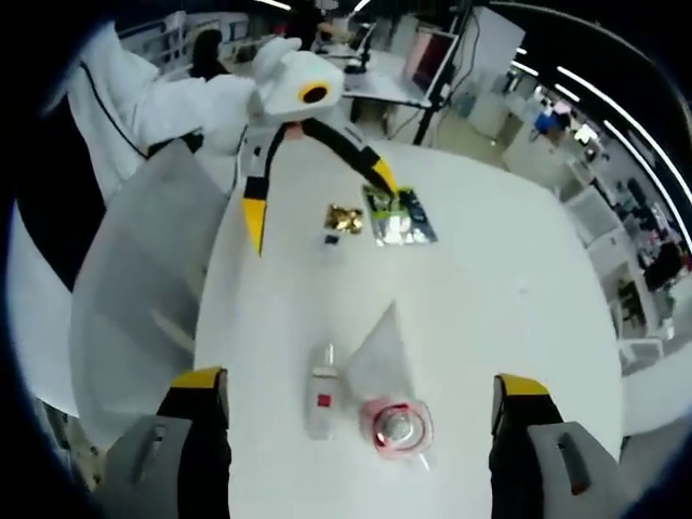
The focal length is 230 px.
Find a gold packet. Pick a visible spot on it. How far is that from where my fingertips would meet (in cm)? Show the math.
Where the fingertips would meet: pixel (378, 363), depth ~ 12.8 cm
Gold packet: pixel (345, 218), depth ~ 40.5 cm
Ahead = object depth - fingertip depth = 40.5 - 12.8 = 27.7 cm
Right of the fingertips ~ -3.6 cm
Down from the fingertips ~ -14.7 cm
Total distance = sqrt(ahead**2 + right**2 + down**2) = sqrt(27.7**2 + (-3.6)**2 + (-14.7)**2) = 31.6 cm
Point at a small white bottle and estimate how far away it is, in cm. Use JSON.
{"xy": [322, 402], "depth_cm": 22.7}
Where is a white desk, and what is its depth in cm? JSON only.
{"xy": [508, 292], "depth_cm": 39.3}
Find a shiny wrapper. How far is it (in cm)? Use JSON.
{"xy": [398, 217], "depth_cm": 42.6}
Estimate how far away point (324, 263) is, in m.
0.35
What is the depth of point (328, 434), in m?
0.22
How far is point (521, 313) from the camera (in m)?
0.37
